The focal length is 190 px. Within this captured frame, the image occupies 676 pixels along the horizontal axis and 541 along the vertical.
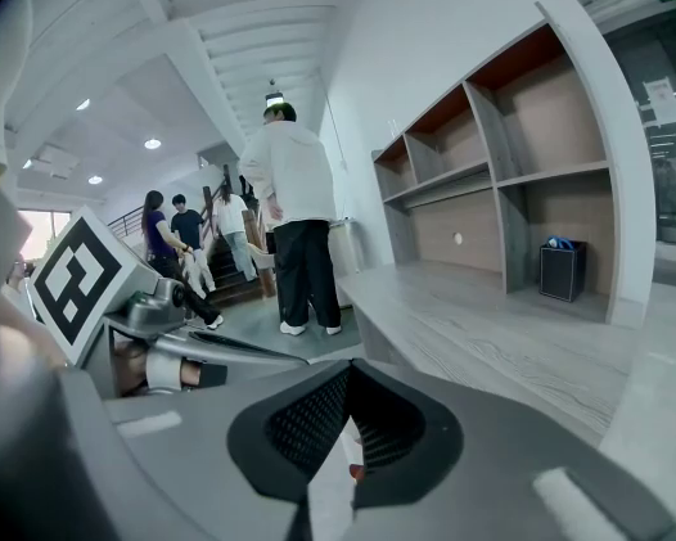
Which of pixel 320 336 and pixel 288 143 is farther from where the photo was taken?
pixel 320 336

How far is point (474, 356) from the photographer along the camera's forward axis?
250 mm

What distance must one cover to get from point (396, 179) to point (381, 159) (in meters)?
0.125

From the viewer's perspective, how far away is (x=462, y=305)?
41.0 cm

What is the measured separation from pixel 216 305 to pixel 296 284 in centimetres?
227.7

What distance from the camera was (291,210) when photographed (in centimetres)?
111.6

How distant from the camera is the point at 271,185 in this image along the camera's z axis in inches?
43.28

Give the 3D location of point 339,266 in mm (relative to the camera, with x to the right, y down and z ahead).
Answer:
(16, -33, 1667)

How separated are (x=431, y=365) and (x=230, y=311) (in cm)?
277.8

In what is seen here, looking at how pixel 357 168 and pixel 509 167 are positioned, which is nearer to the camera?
pixel 509 167

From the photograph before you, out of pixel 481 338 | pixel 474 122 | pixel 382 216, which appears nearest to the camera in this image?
pixel 481 338

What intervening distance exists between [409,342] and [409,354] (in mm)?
35

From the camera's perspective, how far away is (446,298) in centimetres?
46.5

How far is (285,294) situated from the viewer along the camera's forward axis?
1346 mm

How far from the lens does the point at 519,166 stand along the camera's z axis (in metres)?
0.338

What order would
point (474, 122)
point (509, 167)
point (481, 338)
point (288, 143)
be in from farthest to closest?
1. point (288, 143)
2. point (474, 122)
3. point (509, 167)
4. point (481, 338)

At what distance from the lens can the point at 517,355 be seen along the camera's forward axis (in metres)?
0.211

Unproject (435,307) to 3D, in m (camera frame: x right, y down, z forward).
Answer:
(0.239, 0.094, 0.442)

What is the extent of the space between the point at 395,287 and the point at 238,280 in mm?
3098

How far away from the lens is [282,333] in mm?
1510

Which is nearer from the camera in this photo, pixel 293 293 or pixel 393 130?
pixel 393 130

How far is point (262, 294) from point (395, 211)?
2.468 meters

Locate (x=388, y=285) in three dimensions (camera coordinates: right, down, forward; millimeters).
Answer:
(187, 57, 698)
